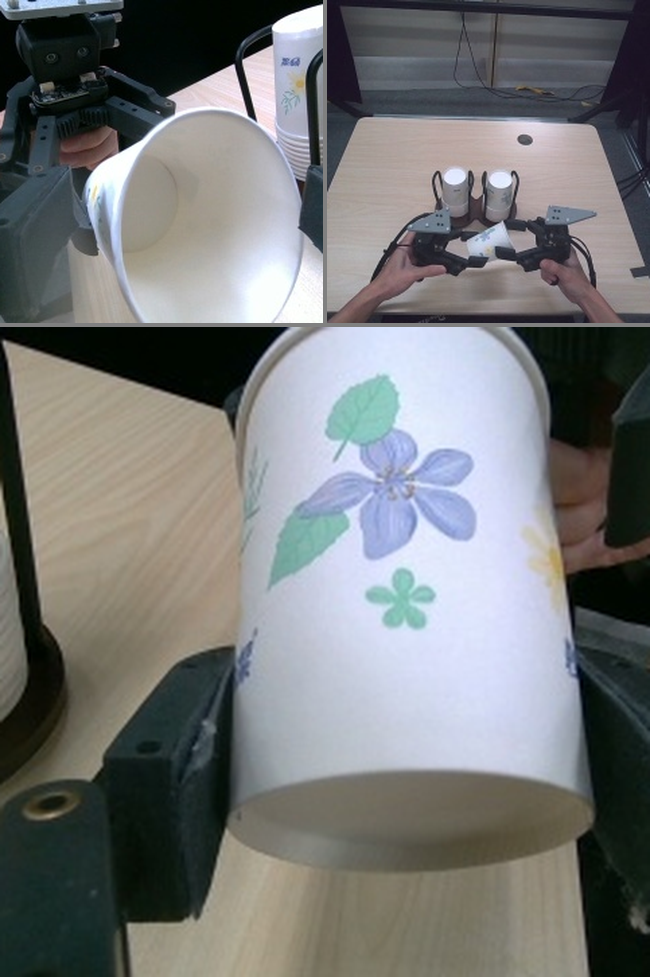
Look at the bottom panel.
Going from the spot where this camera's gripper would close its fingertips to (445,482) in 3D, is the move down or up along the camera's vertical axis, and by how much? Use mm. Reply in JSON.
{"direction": "up", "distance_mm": 31}

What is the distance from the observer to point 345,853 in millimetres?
94

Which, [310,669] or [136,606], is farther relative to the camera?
[136,606]

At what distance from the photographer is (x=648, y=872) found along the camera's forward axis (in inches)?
2.83

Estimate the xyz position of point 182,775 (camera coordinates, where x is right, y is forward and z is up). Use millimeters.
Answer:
(-17, 70, -15)

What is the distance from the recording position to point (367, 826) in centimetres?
8.5

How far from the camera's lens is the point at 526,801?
7.6 cm

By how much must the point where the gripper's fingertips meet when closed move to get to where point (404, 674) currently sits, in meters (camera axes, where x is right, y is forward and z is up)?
(-0.004, -0.042, 0.005)

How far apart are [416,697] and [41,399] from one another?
0.448m

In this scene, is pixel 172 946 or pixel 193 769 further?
pixel 172 946

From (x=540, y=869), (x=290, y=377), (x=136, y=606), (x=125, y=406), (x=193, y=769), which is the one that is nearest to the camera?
(x=193, y=769)

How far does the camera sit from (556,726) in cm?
7.4

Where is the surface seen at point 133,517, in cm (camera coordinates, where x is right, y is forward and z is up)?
(-10.6, 33.0, 7.5)

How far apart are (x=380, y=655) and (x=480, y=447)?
0.035 metres

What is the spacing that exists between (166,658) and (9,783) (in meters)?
0.079

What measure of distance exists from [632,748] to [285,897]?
138 millimetres

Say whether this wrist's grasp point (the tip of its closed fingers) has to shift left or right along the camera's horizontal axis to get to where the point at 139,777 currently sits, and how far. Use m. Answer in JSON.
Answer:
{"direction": "left", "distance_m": 0.035}

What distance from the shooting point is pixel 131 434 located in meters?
0.408

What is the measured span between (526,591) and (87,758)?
175 mm

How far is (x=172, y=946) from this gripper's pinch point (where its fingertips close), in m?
0.108

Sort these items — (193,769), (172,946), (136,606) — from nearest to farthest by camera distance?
1. (193,769)
2. (172,946)
3. (136,606)

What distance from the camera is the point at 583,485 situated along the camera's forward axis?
17.9 centimetres

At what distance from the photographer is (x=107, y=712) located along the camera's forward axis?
224mm

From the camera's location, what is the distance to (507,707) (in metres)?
0.071

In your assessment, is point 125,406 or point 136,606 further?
point 125,406

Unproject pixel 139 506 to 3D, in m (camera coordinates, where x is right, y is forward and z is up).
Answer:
(-0.106, 0.340, 0.083)

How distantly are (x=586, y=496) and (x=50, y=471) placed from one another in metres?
0.299
